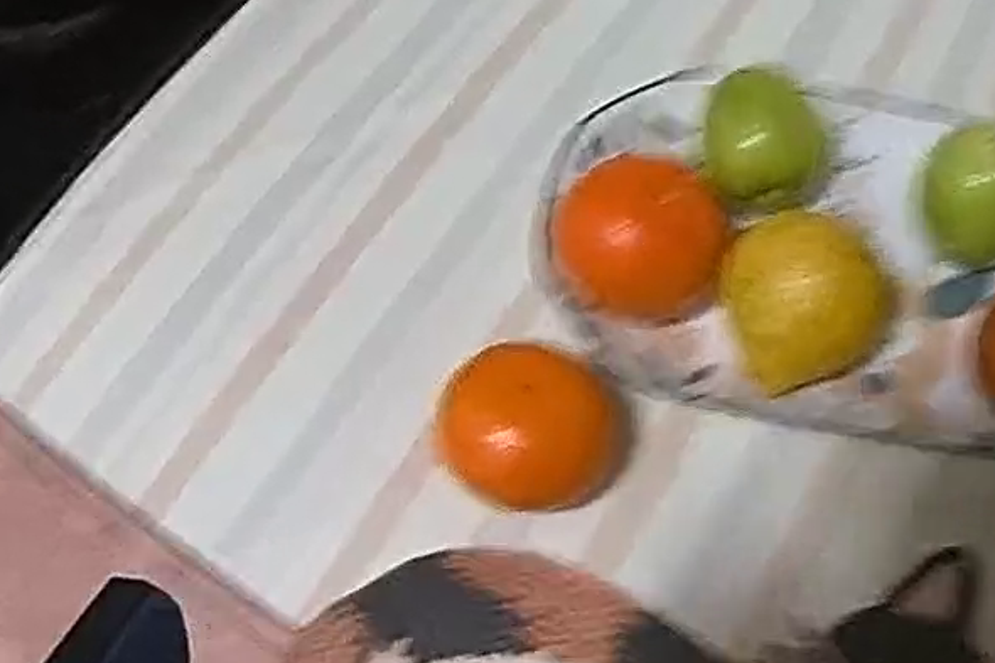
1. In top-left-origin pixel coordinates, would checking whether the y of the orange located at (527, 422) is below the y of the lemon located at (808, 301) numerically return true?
no
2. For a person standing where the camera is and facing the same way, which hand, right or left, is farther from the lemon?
left
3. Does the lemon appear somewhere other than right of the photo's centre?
no
